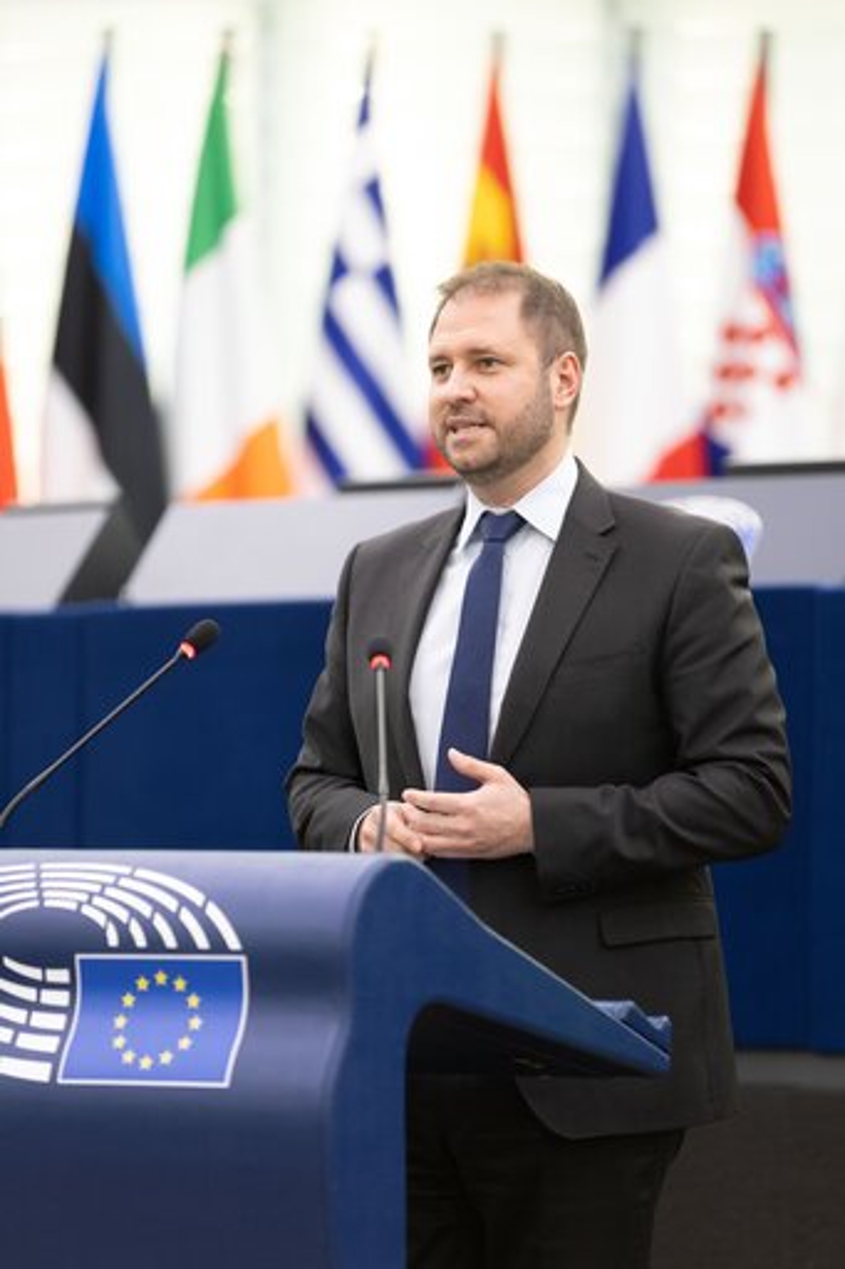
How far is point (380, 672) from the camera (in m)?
4.762
